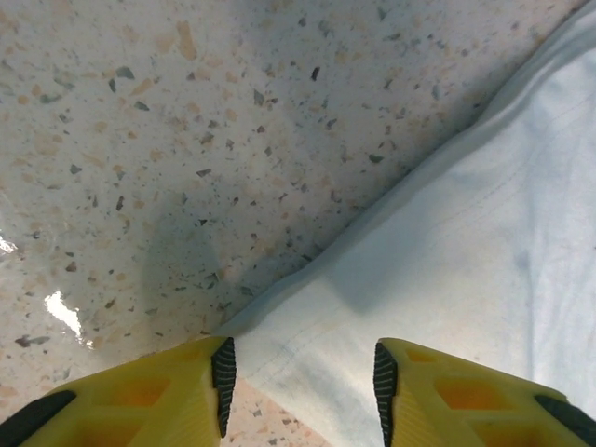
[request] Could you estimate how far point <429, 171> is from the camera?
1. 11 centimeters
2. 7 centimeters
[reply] 1
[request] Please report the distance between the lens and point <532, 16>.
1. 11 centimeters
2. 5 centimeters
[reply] 1
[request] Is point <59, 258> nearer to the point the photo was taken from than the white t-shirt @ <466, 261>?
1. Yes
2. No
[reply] 1
